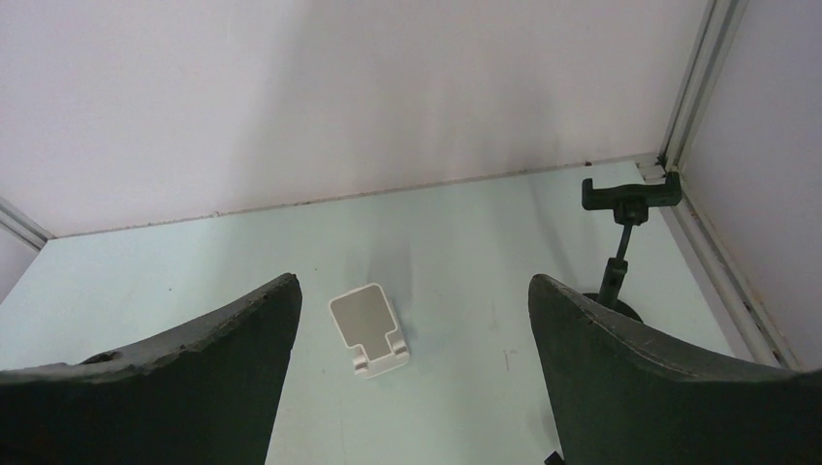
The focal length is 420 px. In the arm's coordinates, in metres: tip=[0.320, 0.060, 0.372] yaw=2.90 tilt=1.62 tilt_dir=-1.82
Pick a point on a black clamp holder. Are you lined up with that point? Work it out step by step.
Black clamp holder: pixel (629, 199)
Spot straight below the gripper: below the picture
Gap right in the picture ≈ 0.153 m
Gap up in the picture ≈ 0.169 m
Picture right, in the arm's axes = (cos(yaw), sin(yaw)) = (cos(2.90), sin(2.90)) = (-0.971, 0.239)
Picture up, in the arm's axes = (-sin(yaw), cos(yaw)) = (-0.239, -0.971)
Move = gap right × picture right + gap up × picture up = 0.153 × (-0.971, 0.239) + 0.169 × (-0.239, -0.971) = (-0.189, -0.128) m
New position = tip + move = (0.320, 0.060) + (-0.189, -0.128) = (0.131, -0.068) m
Distance to move = √((-0.189)² + (-0.128)²) = 0.228 m
Lined up (within 0.02 m)? 0.228 ≥ 0.02, so no
